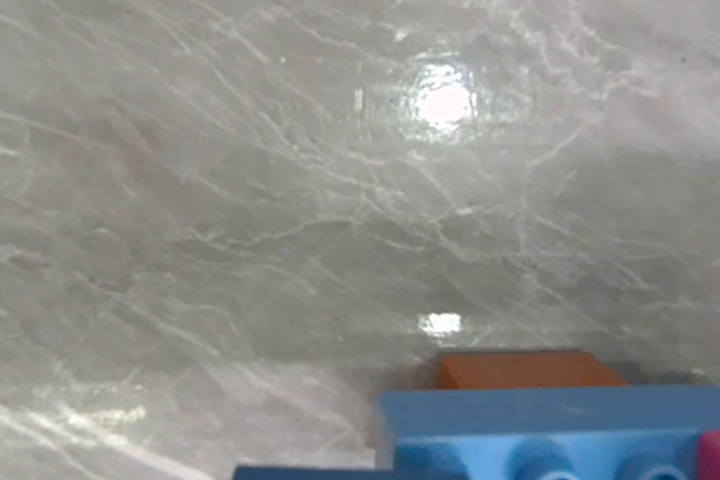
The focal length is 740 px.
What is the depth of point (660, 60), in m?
0.152
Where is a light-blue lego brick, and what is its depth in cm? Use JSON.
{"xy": [576, 461], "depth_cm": 11.8}
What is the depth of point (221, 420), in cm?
14.9
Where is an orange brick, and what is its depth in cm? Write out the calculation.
Location: (518, 364)
Edge pixels: (439, 371), (610, 368)
Apparent size = √((610 - 439)² + (371 - 368)²) = 171 px
Physical size ≈ 3.4 cm
Distance = focal length × physical size / apparent size = 740 × 3.4 / 171 = 14.7 cm
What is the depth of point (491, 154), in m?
0.150
